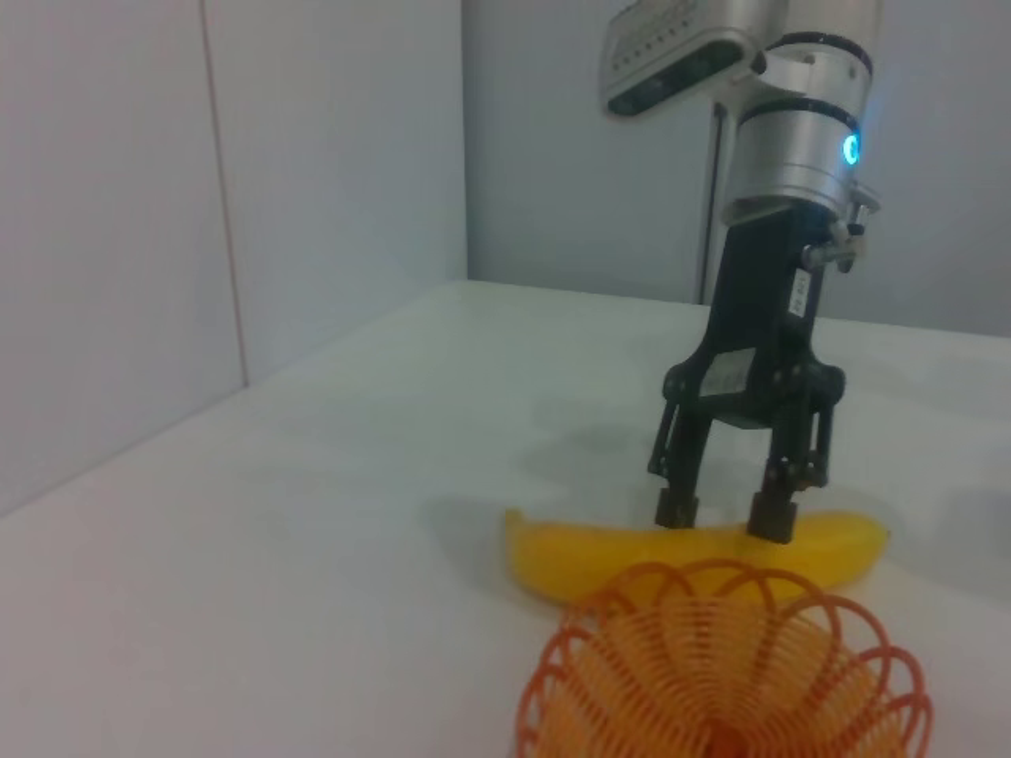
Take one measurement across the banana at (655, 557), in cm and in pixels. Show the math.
Actual size ≈ 18.8 cm
Opposite edges: (509, 557), (877, 559)
Size in the image = √((877 − 509)² + (559 − 557)²) = 368 px
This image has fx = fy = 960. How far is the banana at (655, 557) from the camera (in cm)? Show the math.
Distance = focal length × actual size ÷ size in the image = 960 × 18.8 ÷ 368 = 49.0 cm
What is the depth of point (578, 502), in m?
0.584
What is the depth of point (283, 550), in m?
0.537
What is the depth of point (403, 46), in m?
0.916
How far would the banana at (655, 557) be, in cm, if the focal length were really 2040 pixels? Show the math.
Distance = focal length × actual size ÷ size in the image = 2040 × 18.8 ÷ 368 = 104.2 cm
